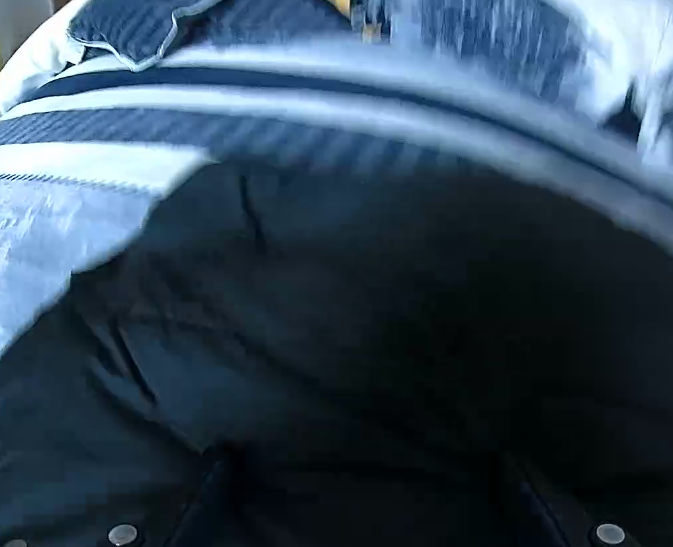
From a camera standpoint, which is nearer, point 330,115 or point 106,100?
point 330,115

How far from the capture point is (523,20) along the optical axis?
571 mm

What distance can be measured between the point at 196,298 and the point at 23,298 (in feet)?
0.645

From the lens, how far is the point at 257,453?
0.377ft

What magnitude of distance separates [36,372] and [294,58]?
0.584 meters

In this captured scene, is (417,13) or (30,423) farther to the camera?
(417,13)

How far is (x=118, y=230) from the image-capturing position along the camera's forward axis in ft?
0.950

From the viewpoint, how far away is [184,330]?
5.81 inches

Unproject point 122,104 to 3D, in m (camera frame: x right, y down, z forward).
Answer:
(-0.287, -0.240, 0.465)

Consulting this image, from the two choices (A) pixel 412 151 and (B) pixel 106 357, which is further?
(A) pixel 412 151

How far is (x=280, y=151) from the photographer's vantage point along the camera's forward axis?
1.215ft

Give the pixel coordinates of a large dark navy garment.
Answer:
(362, 287)

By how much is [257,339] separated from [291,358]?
1.5 centimetres

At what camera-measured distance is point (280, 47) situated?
0.618 metres

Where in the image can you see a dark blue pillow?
[177, 2]

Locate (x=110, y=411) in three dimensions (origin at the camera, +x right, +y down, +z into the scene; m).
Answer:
(-0.082, 0.046, 0.124)

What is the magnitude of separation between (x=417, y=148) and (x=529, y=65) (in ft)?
1.374

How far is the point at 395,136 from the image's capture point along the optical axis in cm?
41.0

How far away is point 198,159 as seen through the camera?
0.360 metres
